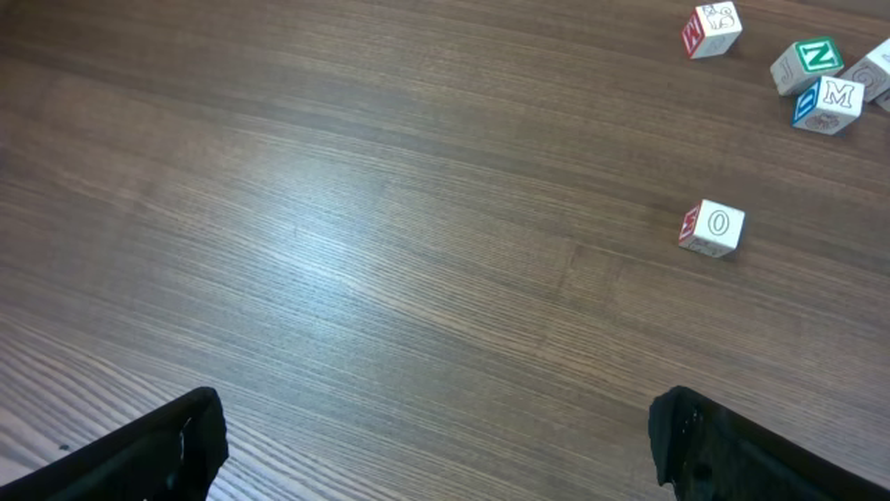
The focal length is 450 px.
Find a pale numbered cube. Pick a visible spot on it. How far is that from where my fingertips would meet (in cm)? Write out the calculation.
Where the fingertips would meet: pixel (441, 411), depth ≈ 9.5 cm
Pale numbered cube: pixel (829, 102), depth ≈ 35.3 cm
Ahead = object depth - fingertip depth = 35.3 - 9.5 = 25.8 cm
Right of the fingertips ≈ 30.4 cm
Down from the fingertips ≈ -15.2 cm
Distance = √(ahead² + right² + down²) = √(25.8² + 30.4² + (-15.2)²) = 42.7 cm
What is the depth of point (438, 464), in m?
0.325
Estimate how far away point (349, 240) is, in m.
0.376
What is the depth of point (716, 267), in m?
0.353
